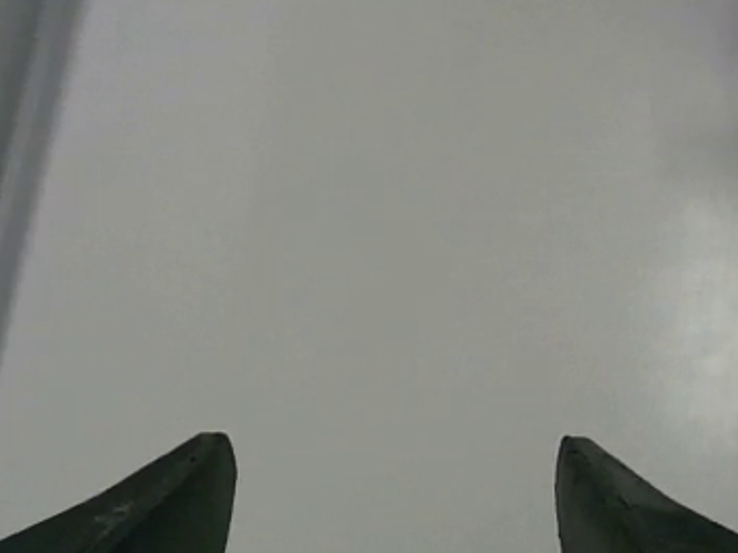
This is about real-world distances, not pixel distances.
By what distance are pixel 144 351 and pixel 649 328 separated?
238 millimetres

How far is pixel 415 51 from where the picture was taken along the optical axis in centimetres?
38.8

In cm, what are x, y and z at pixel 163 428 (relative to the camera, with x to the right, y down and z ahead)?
(-9.7, 7.3, 38.8)

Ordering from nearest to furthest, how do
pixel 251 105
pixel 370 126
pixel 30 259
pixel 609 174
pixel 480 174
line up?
pixel 609 174
pixel 480 174
pixel 370 126
pixel 251 105
pixel 30 259

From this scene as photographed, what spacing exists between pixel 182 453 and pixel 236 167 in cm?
29.1

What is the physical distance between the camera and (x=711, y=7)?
0.336m

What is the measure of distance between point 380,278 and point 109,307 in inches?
5.80

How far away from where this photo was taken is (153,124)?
0.440 m

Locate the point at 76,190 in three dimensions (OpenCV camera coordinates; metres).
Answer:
(-0.155, -0.044, 0.449)

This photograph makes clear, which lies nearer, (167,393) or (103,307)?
(167,393)

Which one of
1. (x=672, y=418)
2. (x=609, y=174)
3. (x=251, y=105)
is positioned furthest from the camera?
(x=251, y=105)

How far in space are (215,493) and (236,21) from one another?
0.341 meters

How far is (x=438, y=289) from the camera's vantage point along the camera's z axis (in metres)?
0.351

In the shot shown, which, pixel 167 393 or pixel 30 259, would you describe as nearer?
pixel 167 393

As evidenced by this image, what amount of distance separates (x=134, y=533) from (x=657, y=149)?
283 mm

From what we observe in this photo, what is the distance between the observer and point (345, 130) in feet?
1.284

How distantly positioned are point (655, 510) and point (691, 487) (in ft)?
0.700

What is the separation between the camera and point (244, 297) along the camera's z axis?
389 millimetres

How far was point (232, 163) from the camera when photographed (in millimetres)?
413

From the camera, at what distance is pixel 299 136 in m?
0.401

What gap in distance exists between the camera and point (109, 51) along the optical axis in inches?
18.33

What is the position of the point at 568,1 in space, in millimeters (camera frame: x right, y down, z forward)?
(87, -119, 363)

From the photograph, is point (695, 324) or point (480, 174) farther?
point (480, 174)
